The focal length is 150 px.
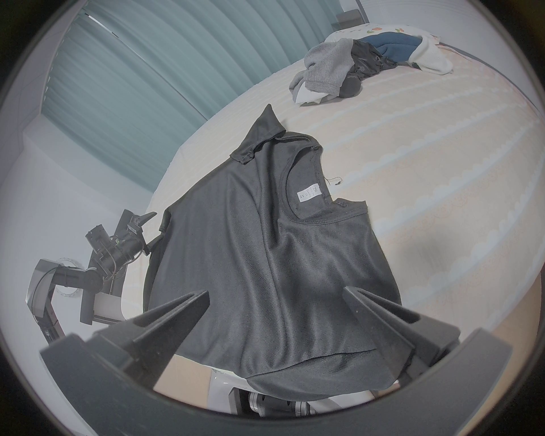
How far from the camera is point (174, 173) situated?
0.725m

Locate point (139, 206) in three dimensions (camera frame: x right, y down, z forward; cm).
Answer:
(-207.3, -18.5, 181.4)

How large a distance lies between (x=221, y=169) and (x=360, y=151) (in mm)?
323

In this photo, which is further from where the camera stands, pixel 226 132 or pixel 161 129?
pixel 161 129

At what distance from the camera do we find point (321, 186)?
18.9cm

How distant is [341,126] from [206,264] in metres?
0.341

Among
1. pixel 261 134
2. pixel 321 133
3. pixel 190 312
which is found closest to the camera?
pixel 190 312

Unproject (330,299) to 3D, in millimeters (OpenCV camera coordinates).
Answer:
(56, 77, 123)

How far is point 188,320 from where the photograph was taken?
6.3 cm

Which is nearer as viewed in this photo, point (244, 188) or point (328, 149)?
point (328, 149)

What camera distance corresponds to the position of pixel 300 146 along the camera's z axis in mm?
225

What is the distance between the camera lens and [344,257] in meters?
0.133

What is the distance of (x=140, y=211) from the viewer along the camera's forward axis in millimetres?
1812

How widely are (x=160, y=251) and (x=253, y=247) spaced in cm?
36.6

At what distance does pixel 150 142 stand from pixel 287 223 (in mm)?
2117

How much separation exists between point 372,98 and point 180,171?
0.810 metres

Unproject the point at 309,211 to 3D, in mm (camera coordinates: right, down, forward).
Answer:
(48, -8, 181)

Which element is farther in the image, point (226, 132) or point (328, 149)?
point (226, 132)

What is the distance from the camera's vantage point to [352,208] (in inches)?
5.25

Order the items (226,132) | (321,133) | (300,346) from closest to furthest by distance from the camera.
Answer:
(300,346)
(321,133)
(226,132)

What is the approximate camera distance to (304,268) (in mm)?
150

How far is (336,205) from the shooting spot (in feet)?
0.504

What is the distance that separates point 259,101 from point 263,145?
425mm
